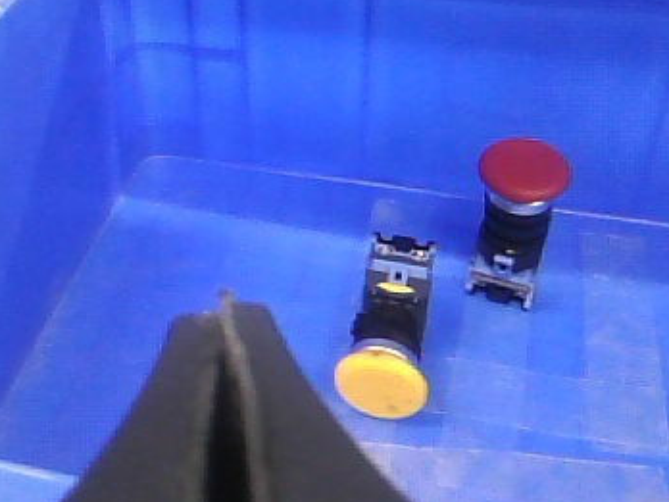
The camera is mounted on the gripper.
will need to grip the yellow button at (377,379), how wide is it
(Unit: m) 0.04
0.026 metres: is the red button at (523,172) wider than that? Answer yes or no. yes
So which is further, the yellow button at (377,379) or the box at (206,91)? box
